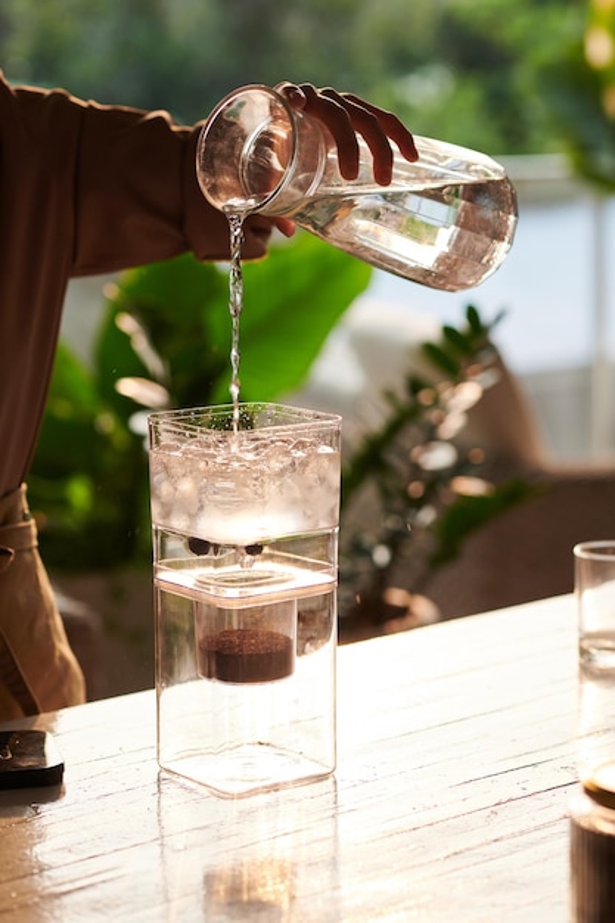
How distant is the point at column 167, row 643 from the glass carafe located at column 359, row 213 (m)? A rough figure will do.
=> 0.3 m
How much distance separates the camera from the glass carafe (m)? A rough figure will do.
=> 1.7 m
The point at column 263, row 555 — depth (m)? A rough figure will do.
=> 1.5 m
How far away from the viewer does the point at column 167, row 643 sit (m)? A rough figure will do.
=> 1.6 m
